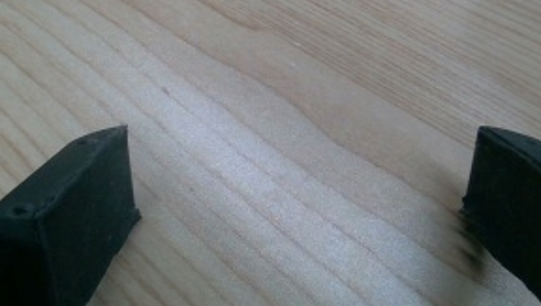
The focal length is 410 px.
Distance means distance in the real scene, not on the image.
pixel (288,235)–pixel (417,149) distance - 1.6 inches
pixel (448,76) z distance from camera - 4.7 inches
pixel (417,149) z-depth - 4.3 inches
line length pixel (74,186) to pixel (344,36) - 3.5 inches
